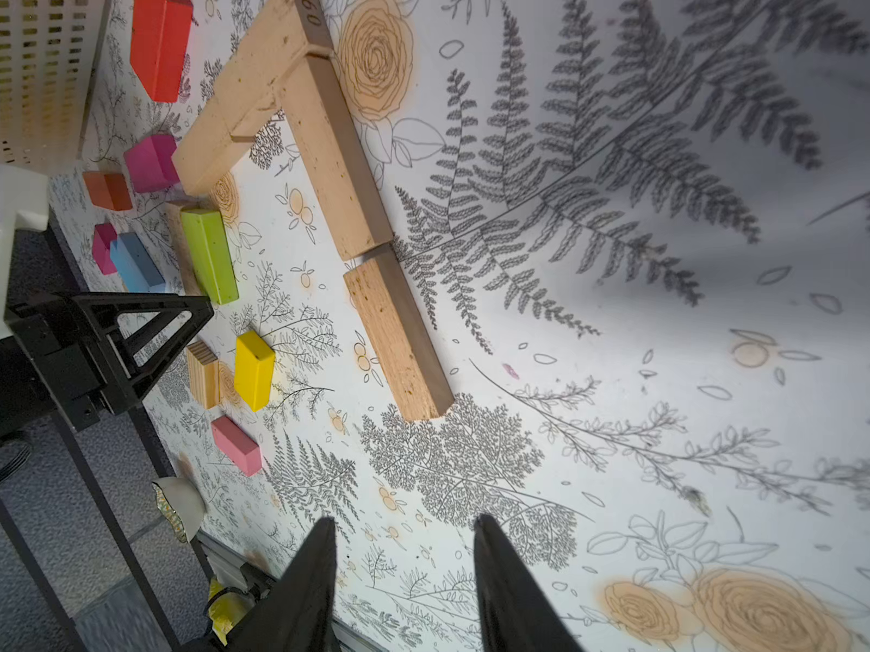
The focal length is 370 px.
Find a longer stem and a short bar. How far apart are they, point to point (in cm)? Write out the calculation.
Longer stem: pixel (398, 338), depth ≈ 16.9 cm
Short bar: pixel (246, 96), depth ≈ 17.9 cm
Offset across the image ≈ 13.4 cm
Depth offset = 17.9 - 16.9 = 1.0 cm
Total distance = sqrt(offset across the image^2 + depth offset^2) = sqrt(13.4^2 + 1.0^2) = 13.4 cm
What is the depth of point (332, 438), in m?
0.26
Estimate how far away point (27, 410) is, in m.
0.21
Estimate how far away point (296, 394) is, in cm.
27.3
